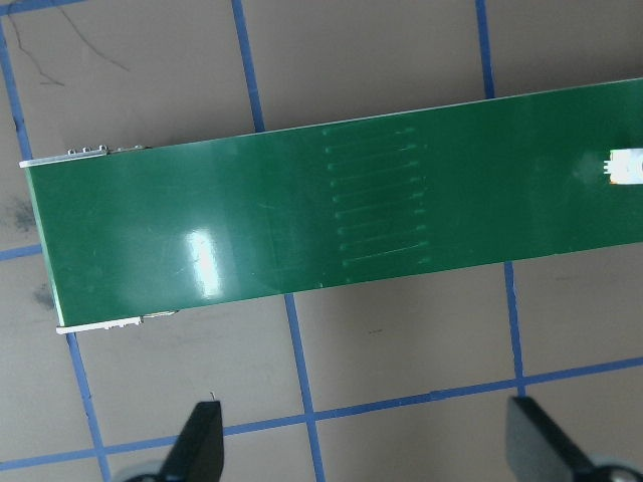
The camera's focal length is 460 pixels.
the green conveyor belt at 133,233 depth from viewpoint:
42.4 cm
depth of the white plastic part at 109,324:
43.2 cm
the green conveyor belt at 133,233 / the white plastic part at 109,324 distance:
8.9 cm
